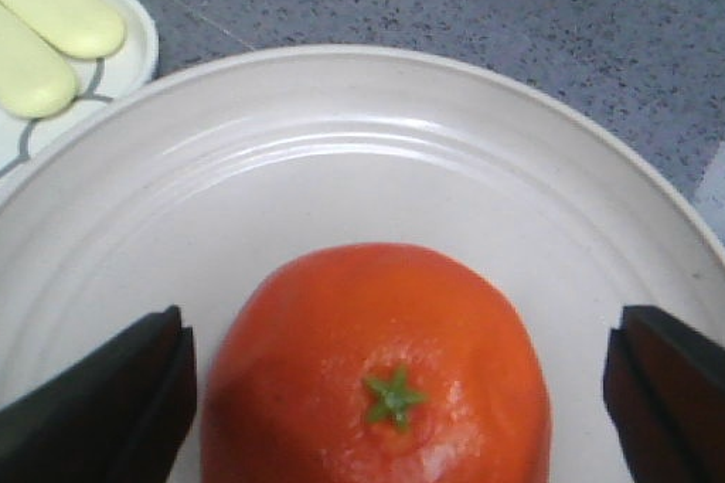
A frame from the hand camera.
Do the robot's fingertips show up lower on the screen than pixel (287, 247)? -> Yes.
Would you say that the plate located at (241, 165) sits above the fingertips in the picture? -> Yes.
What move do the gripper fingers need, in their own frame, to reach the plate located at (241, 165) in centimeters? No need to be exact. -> 4 centimeters left, 1 centimeter up and 8 centimeters forward to reach the plate located at (241, 165).
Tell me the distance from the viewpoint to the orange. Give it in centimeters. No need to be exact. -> 12 centimeters from the camera.
